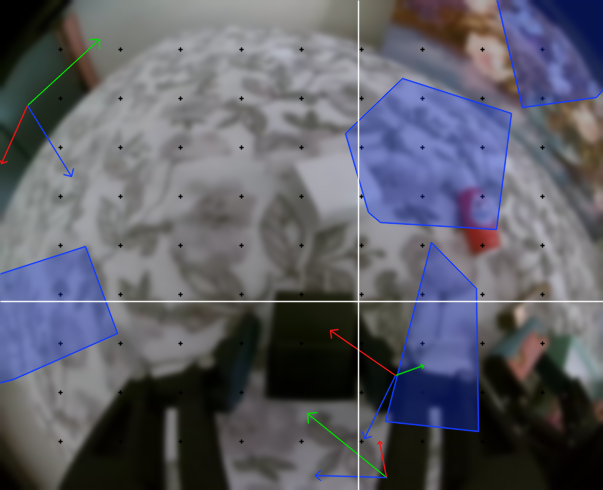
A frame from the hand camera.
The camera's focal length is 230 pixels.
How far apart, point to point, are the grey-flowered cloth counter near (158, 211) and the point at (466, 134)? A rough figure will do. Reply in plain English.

I'd say 32cm.

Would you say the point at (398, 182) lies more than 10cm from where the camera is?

Yes

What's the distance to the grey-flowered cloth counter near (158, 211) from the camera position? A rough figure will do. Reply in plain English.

Somewhere near 14cm.

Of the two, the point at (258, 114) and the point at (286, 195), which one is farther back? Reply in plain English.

The point at (258, 114) is the farther one.

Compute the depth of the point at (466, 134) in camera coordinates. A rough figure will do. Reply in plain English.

The point at (466, 134) sits about 19cm away.

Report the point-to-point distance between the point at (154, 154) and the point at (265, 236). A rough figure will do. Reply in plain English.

Estimated: 13cm.

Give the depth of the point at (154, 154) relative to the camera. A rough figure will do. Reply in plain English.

16cm from the camera.

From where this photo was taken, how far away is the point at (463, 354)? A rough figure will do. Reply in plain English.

12cm, roughly.

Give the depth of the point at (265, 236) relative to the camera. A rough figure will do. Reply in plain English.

It's roughly 14cm from the lens.

